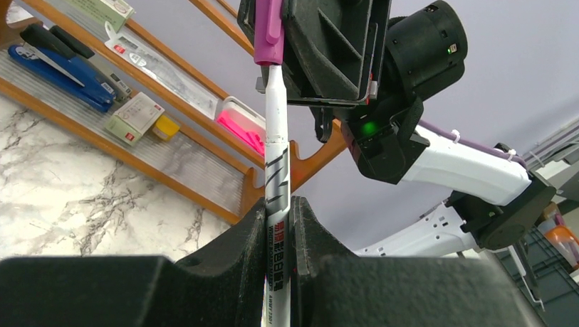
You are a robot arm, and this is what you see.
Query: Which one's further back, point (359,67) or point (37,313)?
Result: point (359,67)
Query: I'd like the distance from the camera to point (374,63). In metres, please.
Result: 0.190 m
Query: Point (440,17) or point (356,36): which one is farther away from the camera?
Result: point (440,17)
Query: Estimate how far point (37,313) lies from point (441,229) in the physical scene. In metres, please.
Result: 0.487 m
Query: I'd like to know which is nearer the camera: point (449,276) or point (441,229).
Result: point (449,276)
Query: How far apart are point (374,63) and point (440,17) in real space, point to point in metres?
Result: 0.110 m
